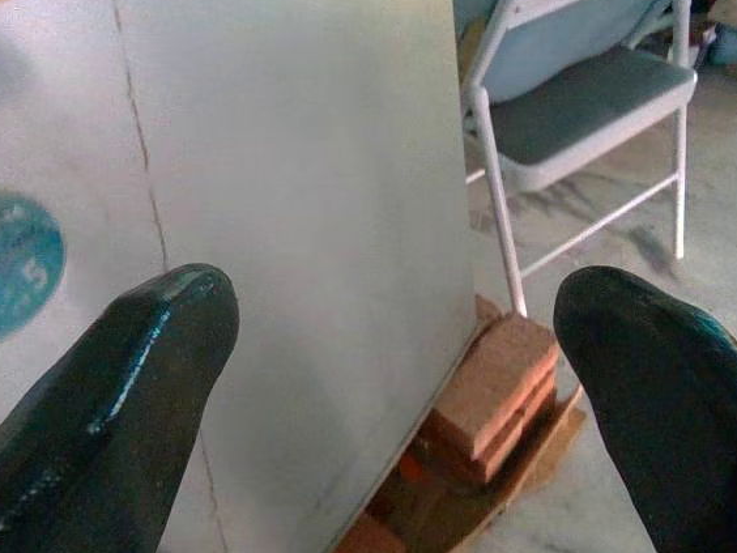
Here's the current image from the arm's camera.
Of the two, point (376, 237) and point (126, 328), the one nearest the camera is point (126, 328).
Of the two, point (173, 249) and point (102, 35), the one nearest the camera is point (102, 35).
Of the two, point (305, 284) and point (579, 143), the one nearest the camera is point (305, 284).
In camera coordinates, point (386, 165) has a depth of 45.3 centimeters.
The estimated distance from point (305, 284) to point (579, 143) is 53.0 centimeters.
